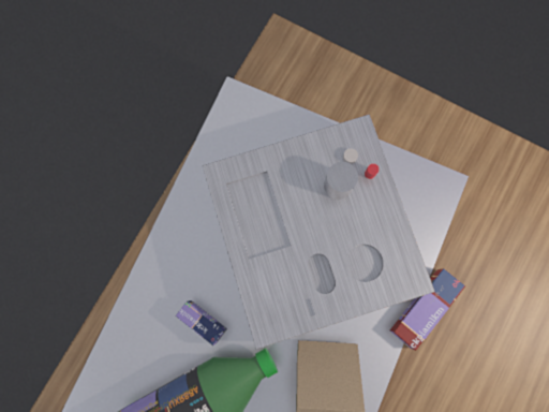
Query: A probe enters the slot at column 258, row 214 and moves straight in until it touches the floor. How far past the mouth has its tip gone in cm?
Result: 0.6
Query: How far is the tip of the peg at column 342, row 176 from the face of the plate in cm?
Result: 4.0
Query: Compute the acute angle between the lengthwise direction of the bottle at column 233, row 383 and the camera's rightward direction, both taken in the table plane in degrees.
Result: 29
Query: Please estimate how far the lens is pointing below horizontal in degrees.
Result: 80
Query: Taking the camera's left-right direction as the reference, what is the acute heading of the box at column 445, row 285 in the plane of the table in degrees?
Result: 50
